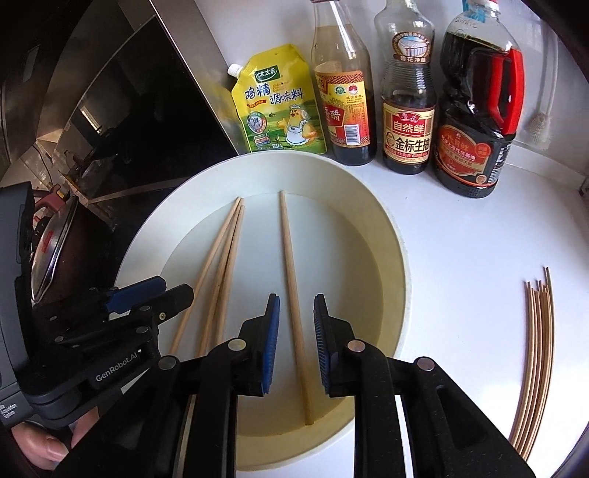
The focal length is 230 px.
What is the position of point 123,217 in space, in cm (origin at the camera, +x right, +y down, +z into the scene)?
(-41.4, -7.9, 42.4)

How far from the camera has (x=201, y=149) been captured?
0.312m

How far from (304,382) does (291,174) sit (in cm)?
20.1

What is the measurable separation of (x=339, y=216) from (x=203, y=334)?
179 millimetres

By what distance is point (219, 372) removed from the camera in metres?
0.062

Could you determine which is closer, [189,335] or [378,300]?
[378,300]

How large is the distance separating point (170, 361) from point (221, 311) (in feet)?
0.466

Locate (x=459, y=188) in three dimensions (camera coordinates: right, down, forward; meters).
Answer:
(0.201, -0.076, 0.217)

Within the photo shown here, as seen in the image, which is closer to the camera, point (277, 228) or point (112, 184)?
point (277, 228)

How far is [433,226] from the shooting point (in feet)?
0.716

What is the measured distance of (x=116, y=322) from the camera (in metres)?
0.088

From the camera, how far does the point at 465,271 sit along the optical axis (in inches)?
7.24

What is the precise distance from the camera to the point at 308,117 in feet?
0.912

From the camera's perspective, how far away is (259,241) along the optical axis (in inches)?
9.32

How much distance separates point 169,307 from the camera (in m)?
0.132

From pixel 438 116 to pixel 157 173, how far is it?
49.3 cm

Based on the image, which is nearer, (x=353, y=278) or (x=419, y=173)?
(x=353, y=278)
